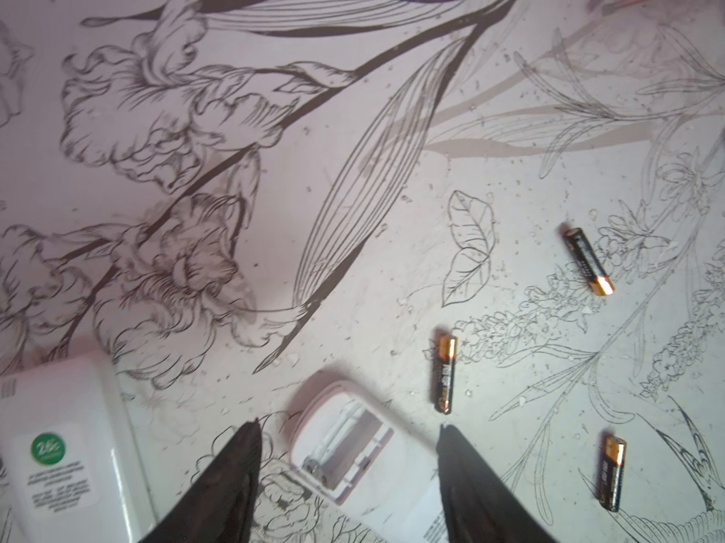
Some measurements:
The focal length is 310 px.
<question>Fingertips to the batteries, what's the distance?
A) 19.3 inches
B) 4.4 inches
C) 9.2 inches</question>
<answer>B) 4.4 inches</answer>
